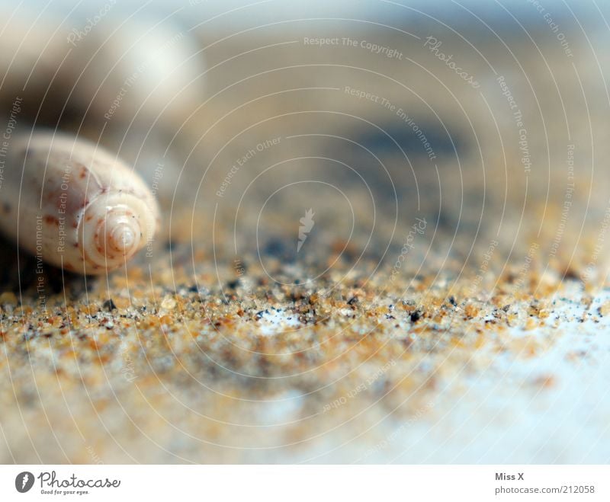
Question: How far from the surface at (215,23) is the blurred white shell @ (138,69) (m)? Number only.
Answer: 0.008

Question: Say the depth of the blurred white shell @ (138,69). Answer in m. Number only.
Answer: 0.075

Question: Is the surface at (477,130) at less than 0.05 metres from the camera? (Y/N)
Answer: N

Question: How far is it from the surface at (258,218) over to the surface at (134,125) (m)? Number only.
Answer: 0.014

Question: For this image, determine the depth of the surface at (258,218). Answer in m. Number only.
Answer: 0.079

